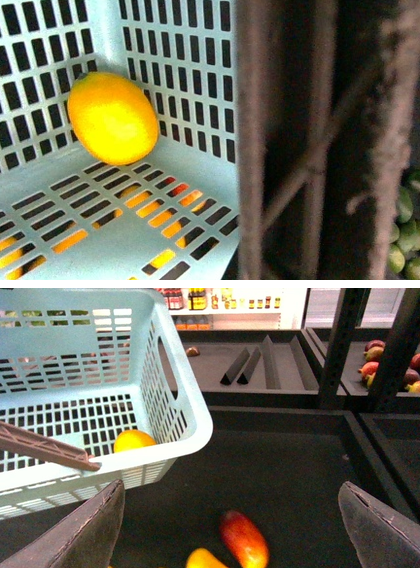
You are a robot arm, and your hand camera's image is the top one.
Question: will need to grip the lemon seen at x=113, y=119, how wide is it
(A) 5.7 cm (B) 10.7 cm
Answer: (A)

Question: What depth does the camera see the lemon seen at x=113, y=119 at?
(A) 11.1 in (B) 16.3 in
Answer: (A)

